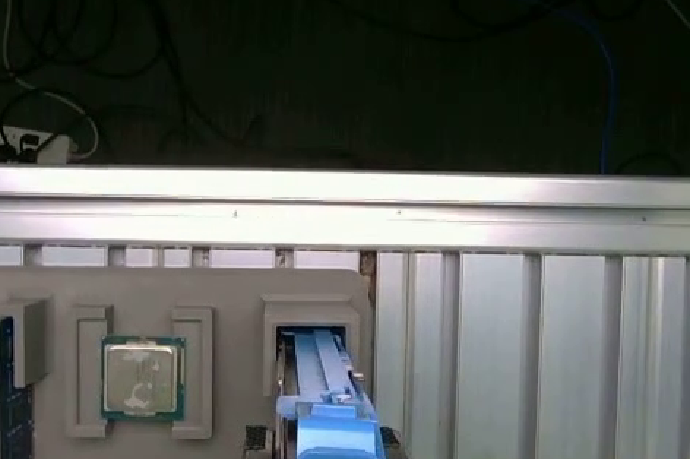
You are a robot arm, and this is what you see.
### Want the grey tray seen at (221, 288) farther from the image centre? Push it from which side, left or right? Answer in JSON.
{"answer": "right"}

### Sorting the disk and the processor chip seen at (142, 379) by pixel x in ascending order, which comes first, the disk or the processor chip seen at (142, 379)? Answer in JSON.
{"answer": "the processor chip"}

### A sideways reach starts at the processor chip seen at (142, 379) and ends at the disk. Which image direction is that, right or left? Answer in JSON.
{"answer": "right"}

